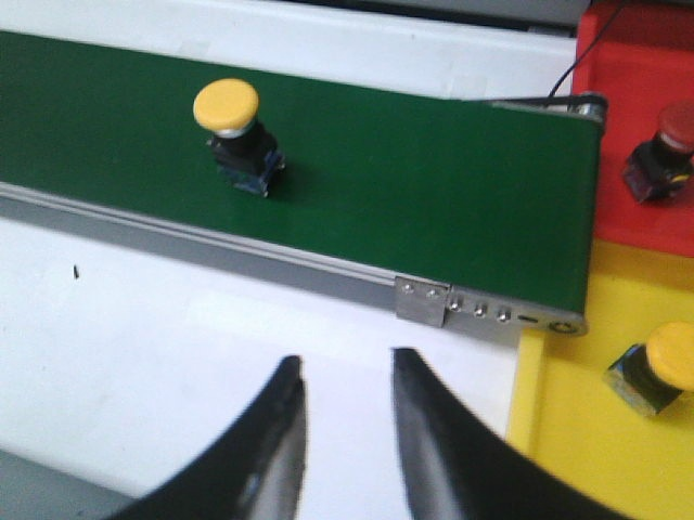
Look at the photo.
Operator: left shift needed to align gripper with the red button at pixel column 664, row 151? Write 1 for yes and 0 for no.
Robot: 0
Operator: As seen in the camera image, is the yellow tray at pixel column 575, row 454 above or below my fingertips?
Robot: below
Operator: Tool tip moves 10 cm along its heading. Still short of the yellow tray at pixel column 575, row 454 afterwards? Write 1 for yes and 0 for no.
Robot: 1
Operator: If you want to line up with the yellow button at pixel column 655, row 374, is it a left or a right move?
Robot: right
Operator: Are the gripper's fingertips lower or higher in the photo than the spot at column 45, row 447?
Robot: higher
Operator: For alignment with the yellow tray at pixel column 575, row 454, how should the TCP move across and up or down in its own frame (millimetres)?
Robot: right: 139 mm, down: 166 mm
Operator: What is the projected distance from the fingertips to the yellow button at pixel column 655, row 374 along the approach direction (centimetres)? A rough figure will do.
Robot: approximately 16 cm
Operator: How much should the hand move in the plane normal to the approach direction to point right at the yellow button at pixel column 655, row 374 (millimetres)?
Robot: right: 167 mm, down: 98 mm
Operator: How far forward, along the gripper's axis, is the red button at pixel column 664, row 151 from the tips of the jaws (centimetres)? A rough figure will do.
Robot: approximately 27 cm
